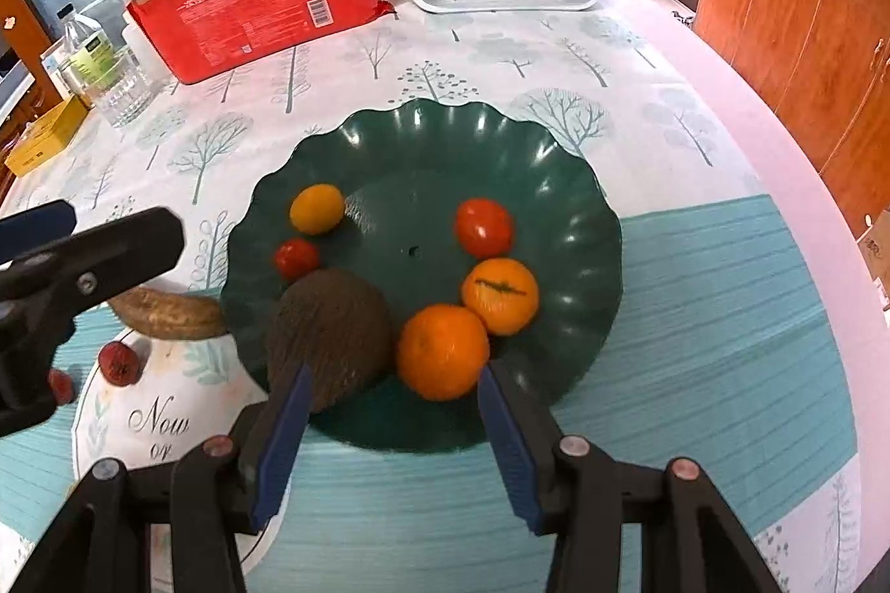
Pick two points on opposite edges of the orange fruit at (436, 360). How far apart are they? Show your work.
Physical size ≈ 4.6 cm
Opposite edges: (419, 395), (463, 308)
Size in pixels = √((463 − 419)² + (395 − 308)²) = 97 px
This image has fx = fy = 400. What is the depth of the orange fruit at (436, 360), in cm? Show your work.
Depth = focal length × physical size ÷ size in pixels = 400 × 4.6 ÷ 97 = 19.0 cm
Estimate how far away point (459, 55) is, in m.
0.356
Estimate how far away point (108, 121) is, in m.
0.436
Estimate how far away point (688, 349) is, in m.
0.184
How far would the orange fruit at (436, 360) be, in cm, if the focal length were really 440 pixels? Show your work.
Depth = focal length × physical size ÷ size in pixels = 440 × 4.6 ÷ 97 = 20.9 cm
